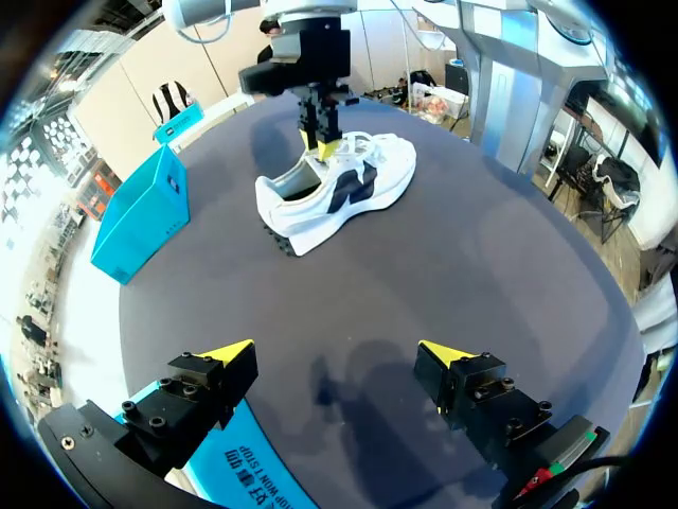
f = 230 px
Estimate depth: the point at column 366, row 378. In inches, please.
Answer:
Approx. 9.3 inches
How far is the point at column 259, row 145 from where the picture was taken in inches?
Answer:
Approx. 22.1 inches
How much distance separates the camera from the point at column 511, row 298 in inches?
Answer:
Approx. 9.4 inches
